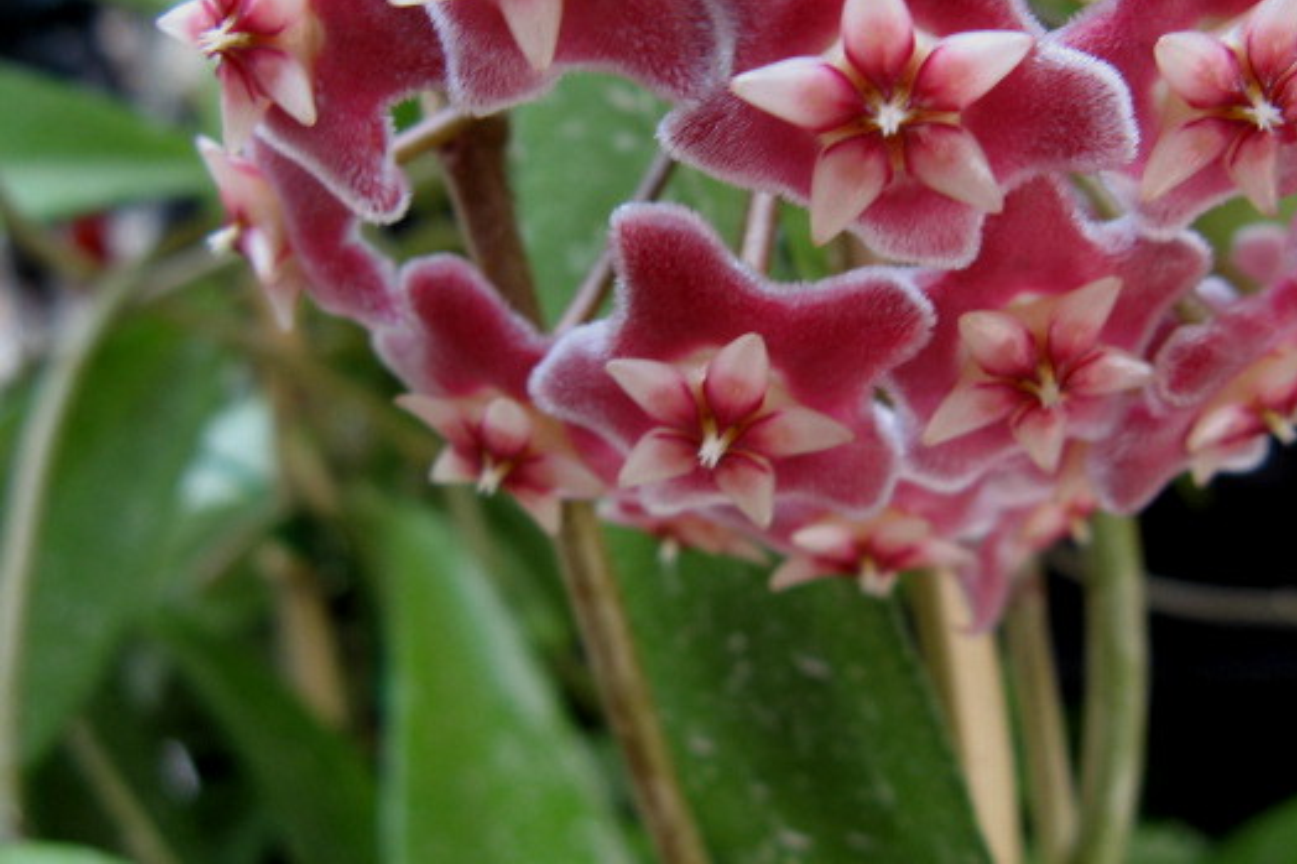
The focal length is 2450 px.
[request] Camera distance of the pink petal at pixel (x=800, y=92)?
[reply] From the viewpoint of this photo, the pink petal at pixel (x=800, y=92) is 0.076 m away.
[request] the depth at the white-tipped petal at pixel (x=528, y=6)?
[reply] The picture puts the white-tipped petal at pixel (x=528, y=6) at a depth of 0.076 m.
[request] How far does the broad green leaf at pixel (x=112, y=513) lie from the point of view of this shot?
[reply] From the viewpoint of this photo, the broad green leaf at pixel (x=112, y=513) is 0.142 m away.
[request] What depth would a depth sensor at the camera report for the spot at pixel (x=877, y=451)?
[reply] The distance between the lens and the spot at pixel (x=877, y=451) is 0.086 m.
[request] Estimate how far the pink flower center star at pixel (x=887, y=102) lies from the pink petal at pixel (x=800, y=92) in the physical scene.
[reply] In the real scene, the pink petal at pixel (x=800, y=92) and the pink flower center star at pixel (x=887, y=102) are separated by 0.003 m, point to point.
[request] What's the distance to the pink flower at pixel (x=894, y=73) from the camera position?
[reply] In camera coordinates, the pink flower at pixel (x=894, y=73) has a depth of 0.077 m.
